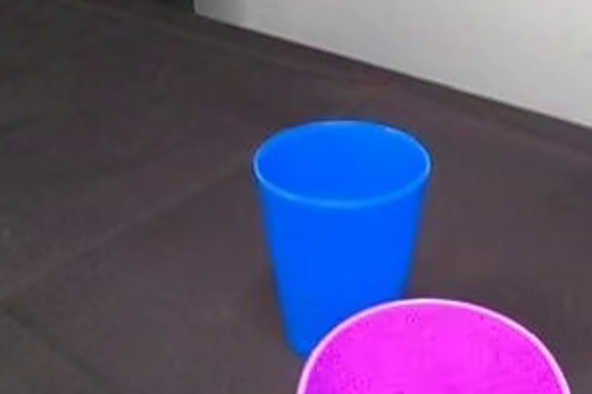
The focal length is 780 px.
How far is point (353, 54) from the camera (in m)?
0.955
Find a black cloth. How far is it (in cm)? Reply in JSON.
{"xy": [30, 173], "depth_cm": 43.4}
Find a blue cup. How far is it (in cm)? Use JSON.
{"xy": [343, 183], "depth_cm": 31.8}
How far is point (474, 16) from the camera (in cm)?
82.6
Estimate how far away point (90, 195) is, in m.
0.414
